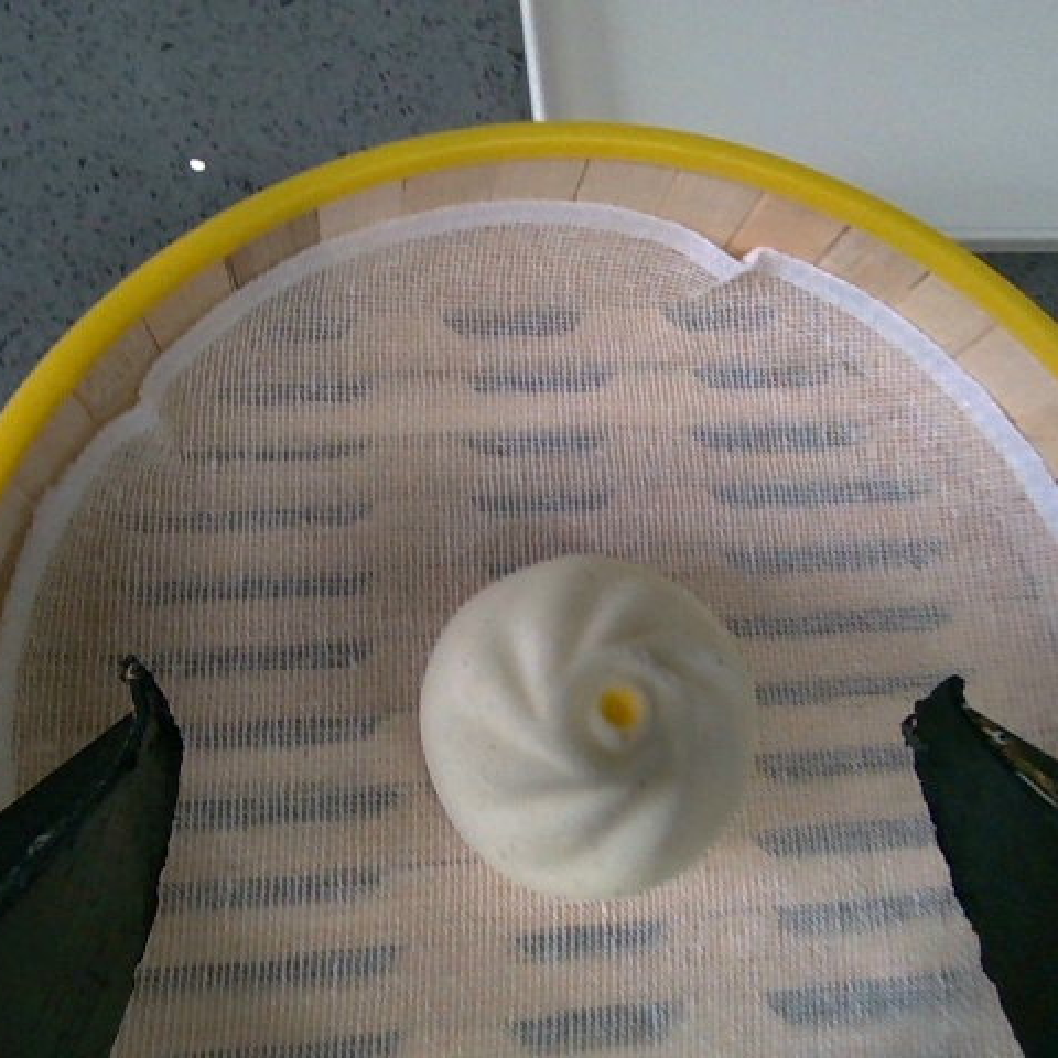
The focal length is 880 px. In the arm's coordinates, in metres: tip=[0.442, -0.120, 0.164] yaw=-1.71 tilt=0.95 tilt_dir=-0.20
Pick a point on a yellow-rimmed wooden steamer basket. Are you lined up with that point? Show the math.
Yellow-rimmed wooden steamer basket: at (325, 924)
Where the gripper would land if lowered straight down: (494, 775)
Gap right in the image ≈ -0.024 m
Gap up in the image ≈ -0.021 m
Image right, in the arm's axes = (cos(yaw), sin(yaw)) = (cos(-1.71), sin(-1.71)) = (-0.139, -0.990)
Image up, in the arm's axes = (-sin(yaw), cos(yaw)) = (0.990, -0.139)
Move = gap right × image right + gap up × image up = -0.024 × (-0.139, -0.990) + (-0.021) × (0.990, -0.139) = (-0.017, 0.027) m
Goal = tip + move = (0.442, -0.120) + (-0.017, 0.027) = (0.425, -0.093) m
Distance to move = √((-0.017)² + 0.027²) = 0.032 m
Lined up (within 0.02 m)? 0.032 ≥ 0.02, so no
